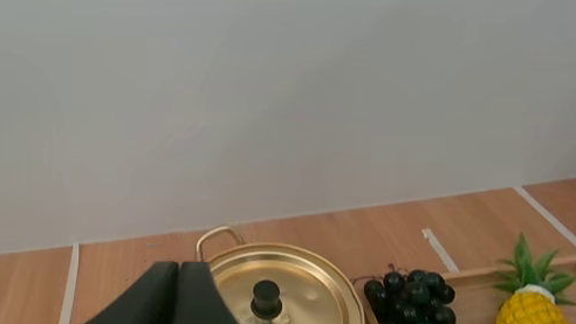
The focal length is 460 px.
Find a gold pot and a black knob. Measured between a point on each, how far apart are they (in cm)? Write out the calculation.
Gold pot: at (303, 314), depth ≈ 40.5 cm
Black knob: at (266, 305), depth ≈ 39.2 cm
Gap in the image plane ≈ 3.6 cm
Depth gap = 40.5 − 39.2 = 1.3 cm
Total distance = √(gap in the image plane² + depth gap²) = √(3.6² + 1.3²) = 3.8 cm
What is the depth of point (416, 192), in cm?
62.4
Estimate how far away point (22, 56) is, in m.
0.446
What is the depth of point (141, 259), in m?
0.573
